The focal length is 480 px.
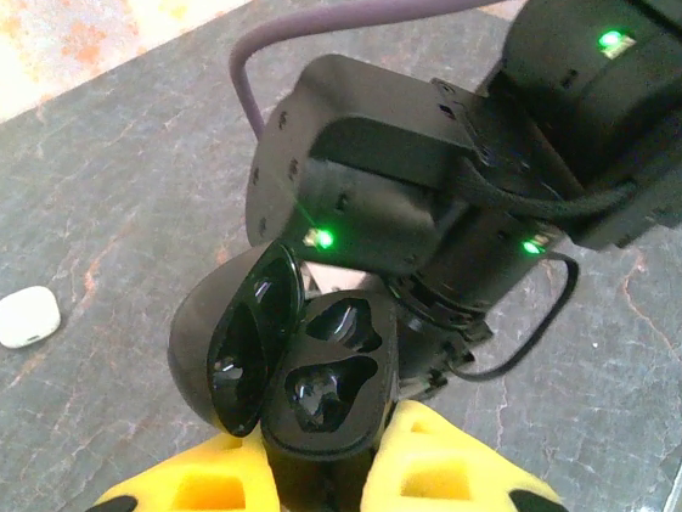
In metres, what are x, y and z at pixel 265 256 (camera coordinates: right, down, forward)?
(-0.015, 0.000, 0.094)

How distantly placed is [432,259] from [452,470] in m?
0.135

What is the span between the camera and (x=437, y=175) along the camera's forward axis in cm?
15.5

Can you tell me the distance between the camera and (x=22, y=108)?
0.547 metres

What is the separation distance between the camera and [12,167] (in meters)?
0.482

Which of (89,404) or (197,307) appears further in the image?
(89,404)

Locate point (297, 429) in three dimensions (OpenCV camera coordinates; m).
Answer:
(-0.007, 0.027, 0.075)

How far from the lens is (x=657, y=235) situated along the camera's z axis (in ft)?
1.447

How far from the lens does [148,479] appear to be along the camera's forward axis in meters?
0.066

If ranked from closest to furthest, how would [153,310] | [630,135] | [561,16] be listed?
[630,135]
[561,16]
[153,310]

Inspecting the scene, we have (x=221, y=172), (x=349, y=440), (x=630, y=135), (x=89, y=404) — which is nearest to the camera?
(x=349, y=440)

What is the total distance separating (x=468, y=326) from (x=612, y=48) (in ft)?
0.394

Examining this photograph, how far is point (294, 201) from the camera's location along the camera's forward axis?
14.6 cm

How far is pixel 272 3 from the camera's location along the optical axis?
72.1 centimetres

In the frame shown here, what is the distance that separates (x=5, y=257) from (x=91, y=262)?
0.081m

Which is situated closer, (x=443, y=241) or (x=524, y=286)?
(x=443, y=241)

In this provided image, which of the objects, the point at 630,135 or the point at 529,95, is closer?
the point at 630,135

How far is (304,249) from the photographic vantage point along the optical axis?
0.157 meters

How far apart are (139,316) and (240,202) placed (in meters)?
0.144

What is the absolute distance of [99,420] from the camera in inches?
12.68

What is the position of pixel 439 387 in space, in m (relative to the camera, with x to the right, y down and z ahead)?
(0.054, 0.072, 0.263)

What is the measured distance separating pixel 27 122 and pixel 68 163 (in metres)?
0.103

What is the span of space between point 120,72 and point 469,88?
438 millimetres
